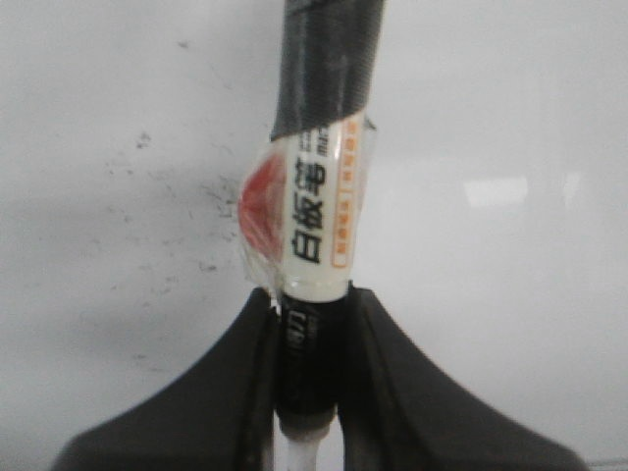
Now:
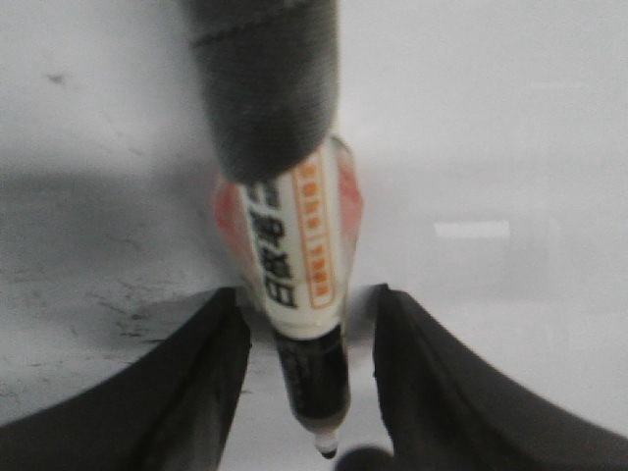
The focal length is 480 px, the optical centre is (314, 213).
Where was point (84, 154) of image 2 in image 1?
[199, 90]
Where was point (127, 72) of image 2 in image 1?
[222, 37]
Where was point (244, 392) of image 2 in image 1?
hidden
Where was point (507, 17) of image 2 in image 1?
out of view
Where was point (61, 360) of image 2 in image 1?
[181, 238]
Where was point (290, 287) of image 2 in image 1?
moved
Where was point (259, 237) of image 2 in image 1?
moved
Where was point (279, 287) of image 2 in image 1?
moved
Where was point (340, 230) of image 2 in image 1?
moved
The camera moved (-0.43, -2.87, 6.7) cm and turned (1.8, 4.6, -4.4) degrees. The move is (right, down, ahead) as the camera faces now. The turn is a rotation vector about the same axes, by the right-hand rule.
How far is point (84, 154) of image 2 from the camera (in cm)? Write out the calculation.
Match in image 1: (199, 90)
Lens distortion: small
Without the rotation = (199, 90) rotated by (-1.8, -4.6, 4.4) degrees = (168, 93)
Disparity in x = 168 - 84 = 84 px
Pixels from centre = 168 - 314 = -146 px
Depth = (focal length * move right - pixels from centre * move ahead) / disparity = (480 * (-0.43) - (-146) * 6.7) / 84 = (-206.4 - (-978.2)) / 84 = 771.8 / 84 = 9.2 cm
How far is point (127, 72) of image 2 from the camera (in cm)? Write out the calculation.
Match in image 1: (222, 37)
Lens distortion: small
Without the rotation = (222, 37) rotated by (-1.8, -4.6, 4.4) degrees = (196, 43)
Disparity in x = 196 - 127 = 69 px
Pixels from centre = 196 - 314 = -118 px
Depth = (focal length * move right - pixels from centre * move ahead) / disparity = (480 * (-0.43) - (-118) * 6.7) / 69 = (-206.4 - (-790.6)) / 69 = 584.2 / 69 = 8.5 cm
